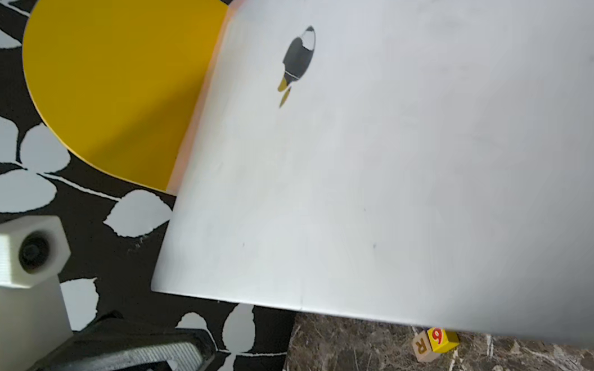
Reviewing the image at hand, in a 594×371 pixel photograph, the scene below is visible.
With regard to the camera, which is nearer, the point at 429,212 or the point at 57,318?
the point at 429,212

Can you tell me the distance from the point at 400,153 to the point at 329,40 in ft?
0.269

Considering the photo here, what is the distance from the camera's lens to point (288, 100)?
18.7cm

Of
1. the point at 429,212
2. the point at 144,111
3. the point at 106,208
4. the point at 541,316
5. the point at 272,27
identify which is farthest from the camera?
the point at 106,208

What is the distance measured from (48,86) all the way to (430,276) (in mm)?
371

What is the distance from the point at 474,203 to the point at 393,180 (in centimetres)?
2.9

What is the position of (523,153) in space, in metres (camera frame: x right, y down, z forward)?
(0.048, -0.006, 0.071)

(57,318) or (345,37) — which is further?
(57,318)

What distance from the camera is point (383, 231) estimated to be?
103mm

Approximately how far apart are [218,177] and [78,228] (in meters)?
0.571

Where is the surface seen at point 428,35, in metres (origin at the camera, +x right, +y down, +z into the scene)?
(0.041, -0.043, 0.109)

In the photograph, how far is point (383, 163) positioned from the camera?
0.111 metres

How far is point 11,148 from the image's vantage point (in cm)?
68.5

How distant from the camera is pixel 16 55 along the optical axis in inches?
27.18

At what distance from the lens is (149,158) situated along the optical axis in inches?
15.51

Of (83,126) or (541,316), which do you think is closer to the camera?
(541,316)

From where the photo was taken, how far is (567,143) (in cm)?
6.4

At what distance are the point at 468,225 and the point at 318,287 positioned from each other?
0.184ft

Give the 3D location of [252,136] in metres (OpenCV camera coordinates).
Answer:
(-0.022, -0.025, 0.216)

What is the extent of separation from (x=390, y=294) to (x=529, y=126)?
0.050 metres

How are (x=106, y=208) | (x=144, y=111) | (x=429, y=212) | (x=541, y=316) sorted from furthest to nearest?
(x=106, y=208) → (x=144, y=111) → (x=429, y=212) → (x=541, y=316)

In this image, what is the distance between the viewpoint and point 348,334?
704mm

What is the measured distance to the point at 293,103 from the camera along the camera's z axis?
18.2cm
